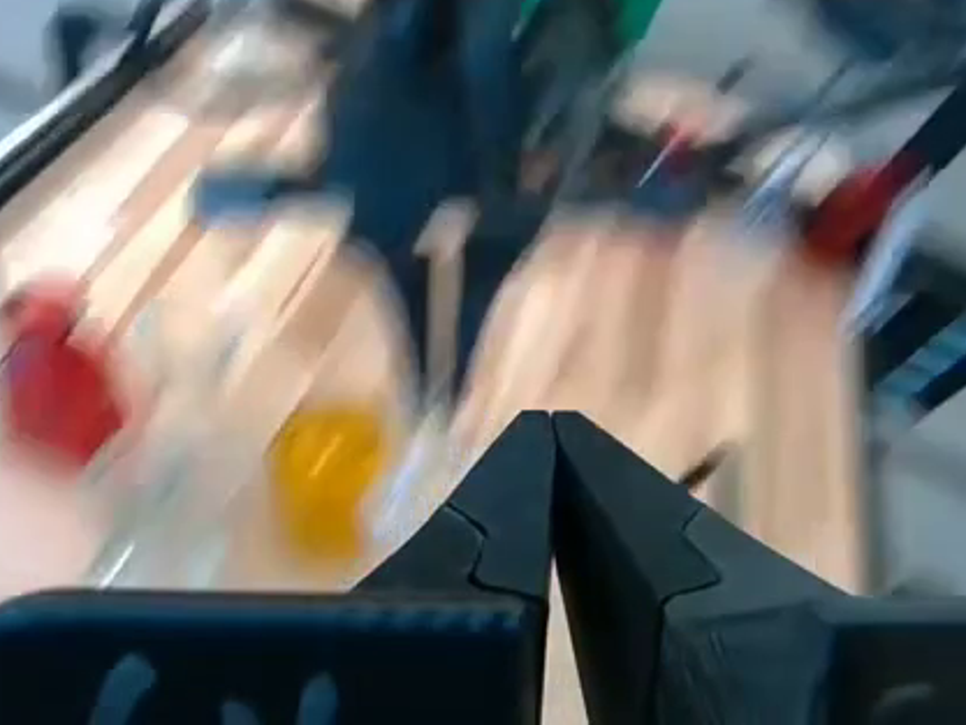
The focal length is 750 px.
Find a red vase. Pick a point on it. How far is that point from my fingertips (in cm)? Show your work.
Where the fingertips would meet: pixel (558, 446), depth ≈ 11.0 cm
Red vase: pixel (49, 383), depth ≈ 38.7 cm
Forward = object depth - fingertip depth = 38.7 - 11.0 = 27.7 cm
Right of the fingertips ≈ -23.8 cm
Down from the fingertips ≈ 1.6 cm
Straight-line distance = sqrt(forward^2 + right^2 + down^2) = sqrt(27.7^2 + (-23.8)^2 + 1.6^2) = 36.6 cm
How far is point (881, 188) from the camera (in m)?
0.72
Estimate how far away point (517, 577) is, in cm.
6.0
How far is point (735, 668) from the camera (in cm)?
4.7
